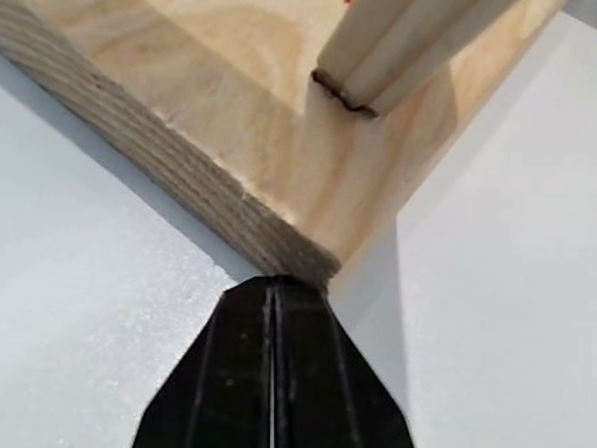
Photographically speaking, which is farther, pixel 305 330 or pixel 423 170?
pixel 423 170

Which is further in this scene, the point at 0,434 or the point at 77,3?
the point at 77,3

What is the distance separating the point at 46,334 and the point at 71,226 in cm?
2.7

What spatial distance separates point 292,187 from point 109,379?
0.055 metres

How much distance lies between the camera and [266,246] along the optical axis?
0.091 m

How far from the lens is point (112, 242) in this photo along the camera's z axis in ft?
0.324

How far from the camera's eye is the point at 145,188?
109 mm

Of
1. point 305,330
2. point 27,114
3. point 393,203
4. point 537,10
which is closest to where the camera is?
point 305,330

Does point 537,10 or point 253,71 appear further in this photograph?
point 537,10

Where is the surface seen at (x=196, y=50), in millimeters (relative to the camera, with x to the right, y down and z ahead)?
(-23, -38, 99)

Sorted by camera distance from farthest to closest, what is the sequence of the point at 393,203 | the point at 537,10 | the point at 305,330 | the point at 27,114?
the point at 537,10, the point at 27,114, the point at 393,203, the point at 305,330

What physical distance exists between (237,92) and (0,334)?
2.81 inches

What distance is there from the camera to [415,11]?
0.076 metres

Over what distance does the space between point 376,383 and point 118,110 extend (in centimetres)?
8.1

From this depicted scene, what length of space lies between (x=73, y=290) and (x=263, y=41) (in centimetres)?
7.2

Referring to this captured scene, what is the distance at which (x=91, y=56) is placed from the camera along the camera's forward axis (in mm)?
94

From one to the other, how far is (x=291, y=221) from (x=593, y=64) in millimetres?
167

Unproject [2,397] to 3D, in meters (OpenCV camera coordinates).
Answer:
(-0.058, 0.034, 0.076)

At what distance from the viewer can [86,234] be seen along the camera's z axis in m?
0.098

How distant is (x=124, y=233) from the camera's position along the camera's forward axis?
10.1cm

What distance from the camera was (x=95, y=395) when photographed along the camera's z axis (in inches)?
3.16

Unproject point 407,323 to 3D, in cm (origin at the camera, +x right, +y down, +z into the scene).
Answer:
(2.6, 2.4, 10.0)

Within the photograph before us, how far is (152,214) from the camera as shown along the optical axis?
105 mm
